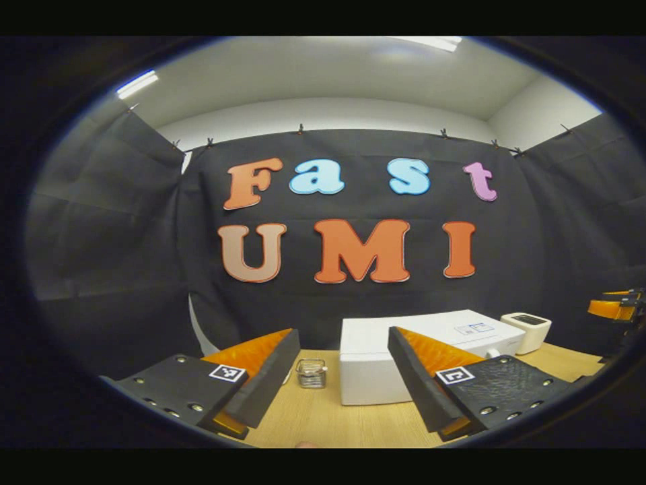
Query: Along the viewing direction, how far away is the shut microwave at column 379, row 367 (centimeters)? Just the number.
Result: 36.2
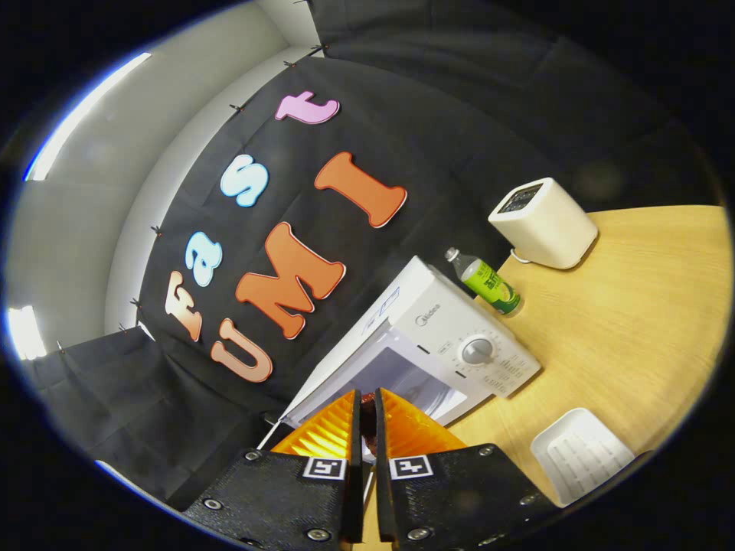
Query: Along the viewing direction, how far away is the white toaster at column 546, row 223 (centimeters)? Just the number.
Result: 32.8
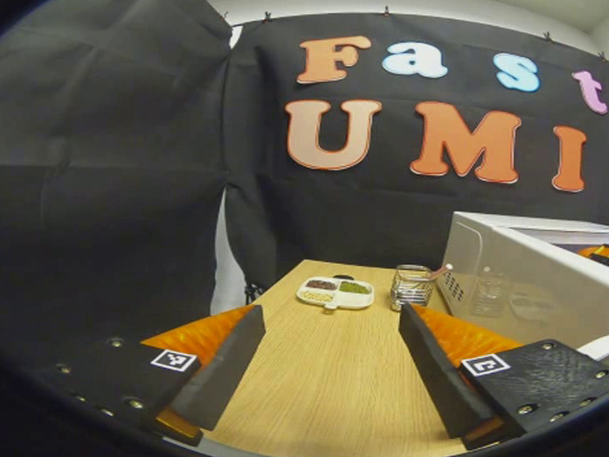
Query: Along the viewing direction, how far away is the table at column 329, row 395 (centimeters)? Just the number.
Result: 29.4
